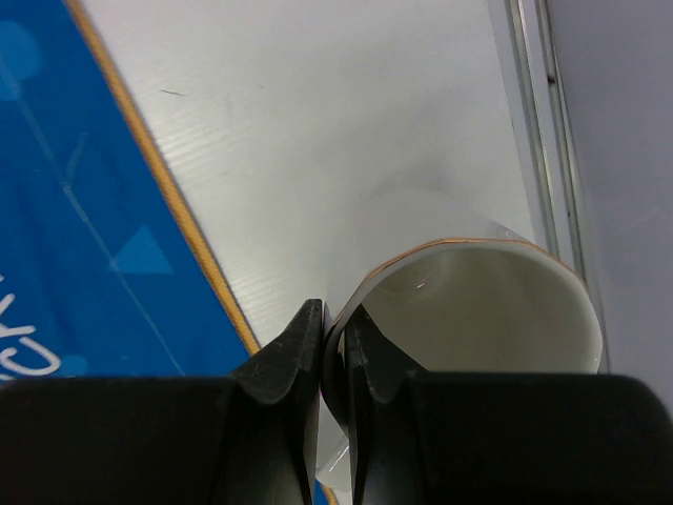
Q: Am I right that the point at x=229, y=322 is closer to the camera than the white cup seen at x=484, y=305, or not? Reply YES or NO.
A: NO
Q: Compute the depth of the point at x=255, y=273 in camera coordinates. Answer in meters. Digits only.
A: 0.25
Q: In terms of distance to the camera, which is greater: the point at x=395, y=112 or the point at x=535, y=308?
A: point at x=395, y=112
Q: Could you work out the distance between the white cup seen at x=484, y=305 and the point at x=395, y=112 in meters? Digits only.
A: 0.12
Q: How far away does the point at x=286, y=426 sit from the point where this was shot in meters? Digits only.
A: 0.06
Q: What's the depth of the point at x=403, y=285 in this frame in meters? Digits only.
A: 0.22
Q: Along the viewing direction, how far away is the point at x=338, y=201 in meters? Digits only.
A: 0.24
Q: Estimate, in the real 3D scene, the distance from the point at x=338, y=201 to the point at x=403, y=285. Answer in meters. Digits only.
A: 0.06
